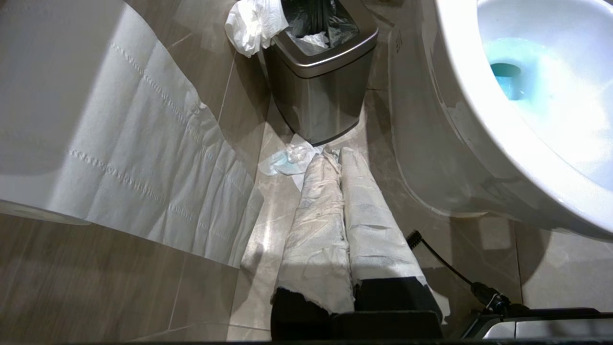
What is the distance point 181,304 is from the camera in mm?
447

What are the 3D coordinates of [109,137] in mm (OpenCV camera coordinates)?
(-94, -19, 144)

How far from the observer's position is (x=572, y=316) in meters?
0.427

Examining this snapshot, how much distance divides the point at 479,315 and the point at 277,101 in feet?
1.934

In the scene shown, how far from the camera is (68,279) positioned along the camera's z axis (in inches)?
9.61

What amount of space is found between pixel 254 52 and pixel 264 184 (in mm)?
332

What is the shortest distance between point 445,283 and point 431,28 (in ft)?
1.688

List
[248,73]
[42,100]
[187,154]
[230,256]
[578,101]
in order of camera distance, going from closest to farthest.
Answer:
[42,100]
[187,154]
[230,256]
[578,101]
[248,73]

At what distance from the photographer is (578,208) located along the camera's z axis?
30.3 centimetres

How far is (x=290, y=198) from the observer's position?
2.519 ft

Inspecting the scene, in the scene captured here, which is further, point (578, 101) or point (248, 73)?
point (248, 73)

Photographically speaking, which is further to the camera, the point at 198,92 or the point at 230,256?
the point at 198,92

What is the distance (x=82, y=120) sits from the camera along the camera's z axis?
0.131 metres

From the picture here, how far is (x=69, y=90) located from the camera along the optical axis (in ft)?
0.424

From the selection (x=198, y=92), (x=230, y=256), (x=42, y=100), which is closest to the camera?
(x=42, y=100)

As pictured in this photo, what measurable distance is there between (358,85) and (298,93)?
132 millimetres

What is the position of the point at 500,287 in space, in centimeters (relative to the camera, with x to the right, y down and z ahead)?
(41.0, 23.4, 66.0)

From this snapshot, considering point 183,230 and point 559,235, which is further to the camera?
point 559,235

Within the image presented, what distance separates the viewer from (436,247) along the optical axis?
2.293 ft

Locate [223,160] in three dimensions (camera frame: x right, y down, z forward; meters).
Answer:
(-0.077, -0.016, 0.277)

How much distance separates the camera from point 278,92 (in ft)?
2.264

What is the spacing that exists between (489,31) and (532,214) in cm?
34.6

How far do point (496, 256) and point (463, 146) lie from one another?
423 mm
